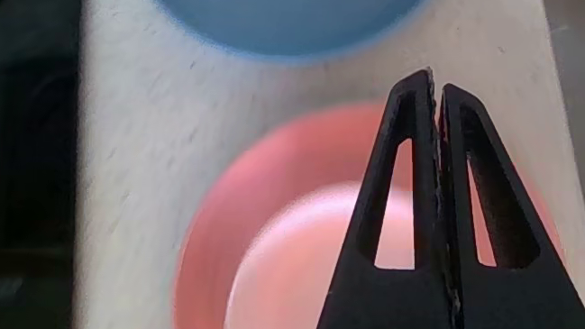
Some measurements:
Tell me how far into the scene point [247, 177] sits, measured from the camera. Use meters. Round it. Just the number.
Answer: 0.31
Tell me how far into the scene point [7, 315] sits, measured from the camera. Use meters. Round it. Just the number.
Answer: 0.32
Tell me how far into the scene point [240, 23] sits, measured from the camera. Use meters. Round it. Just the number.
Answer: 0.33
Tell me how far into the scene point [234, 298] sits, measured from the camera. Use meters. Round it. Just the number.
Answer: 0.27
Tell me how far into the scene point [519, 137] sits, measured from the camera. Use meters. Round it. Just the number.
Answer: 0.32
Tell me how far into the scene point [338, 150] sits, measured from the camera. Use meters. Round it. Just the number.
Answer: 0.31
